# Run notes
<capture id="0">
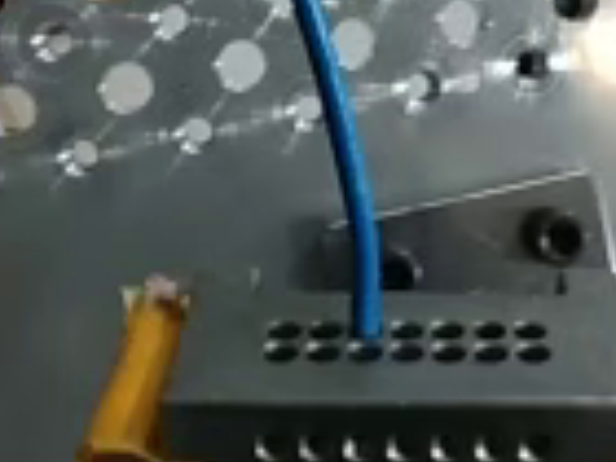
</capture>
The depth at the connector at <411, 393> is 11 cm.
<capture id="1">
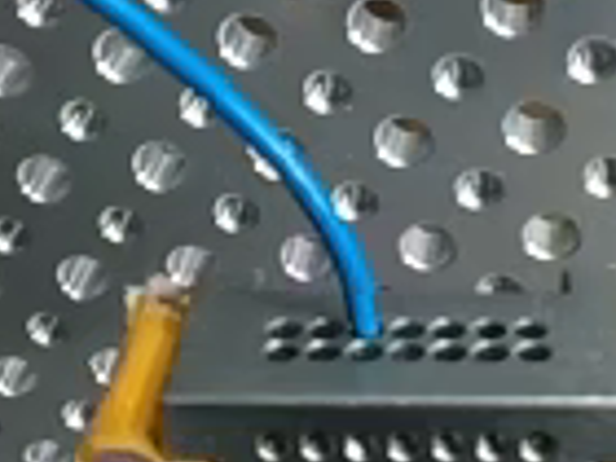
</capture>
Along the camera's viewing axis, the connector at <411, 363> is 12 cm out.
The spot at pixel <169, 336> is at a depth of 13 cm.
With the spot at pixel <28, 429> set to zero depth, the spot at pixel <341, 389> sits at -14 cm.
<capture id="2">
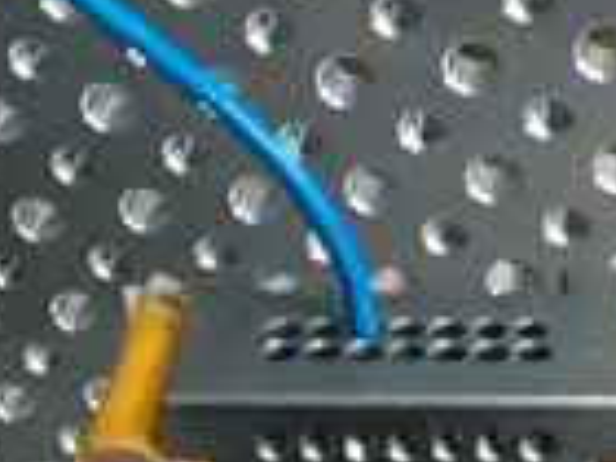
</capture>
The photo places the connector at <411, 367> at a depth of 12 cm.
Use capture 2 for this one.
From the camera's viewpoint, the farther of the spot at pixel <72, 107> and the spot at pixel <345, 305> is the spot at pixel <72, 107>.
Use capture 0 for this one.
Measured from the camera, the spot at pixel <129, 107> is 23 cm away.
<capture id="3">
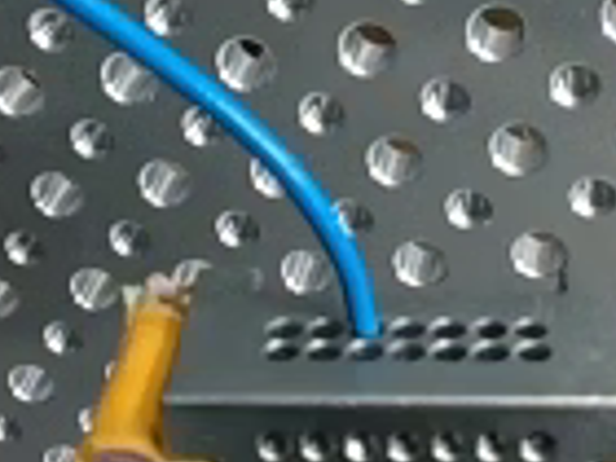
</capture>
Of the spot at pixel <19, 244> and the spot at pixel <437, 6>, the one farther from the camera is the spot at pixel <19, 244>.
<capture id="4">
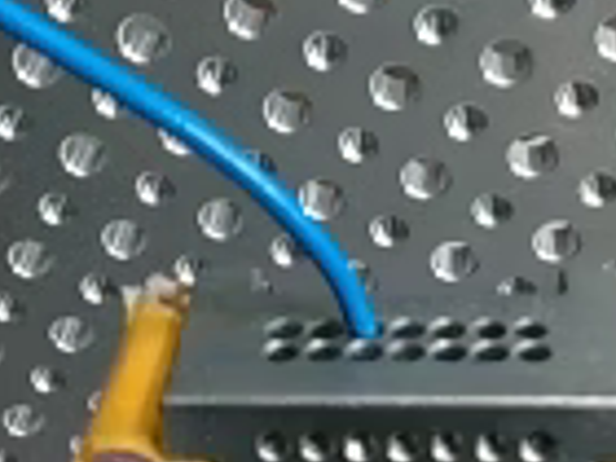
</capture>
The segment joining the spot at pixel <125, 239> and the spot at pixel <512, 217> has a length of 8 cm.
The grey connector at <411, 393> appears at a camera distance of 11 cm.
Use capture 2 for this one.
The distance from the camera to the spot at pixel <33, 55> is 22 cm.
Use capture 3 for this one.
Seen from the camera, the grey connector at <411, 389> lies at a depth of 11 cm.
